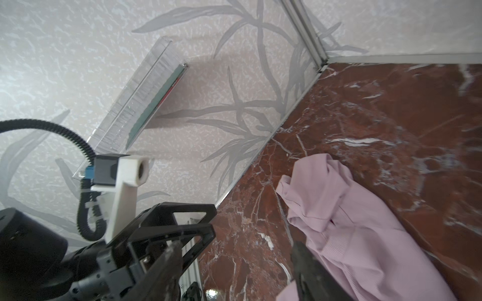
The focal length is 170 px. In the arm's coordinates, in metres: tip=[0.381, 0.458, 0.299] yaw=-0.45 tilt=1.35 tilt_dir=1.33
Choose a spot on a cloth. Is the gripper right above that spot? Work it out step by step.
Cloth: at (359, 240)
Spot straight below the gripper: (372, 300)
Gap right in the picture ≈ 0.025 m (measured in the arm's xy plane; from this camera angle, the point appears left of the landing spot)
Gap up in the picture ≈ 0.056 m
Picture right, in the arm's axes = (cos(yaw), sin(yaw)) = (cos(-0.45), sin(-0.45)) = (0.900, -0.435)
Picture up, in the arm's axes = (-sin(yaw), cos(yaw)) = (0.435, 0.900)
Move = gap right × picture right + gap up × picture up = 0.025 × (0.900, -0.435) + 0.056 × (0.435, 0.900) = (0.047, 0.040) m
New position = tip + move = (0.381, 0.458) + (0.047, 0.040) = (0.428, 0.498) m
Distance to move = √(0.047² + 0.040²) = 0.062 m
Lined up (within 0.02 m)? 0.062 ≥ 0.02, so no
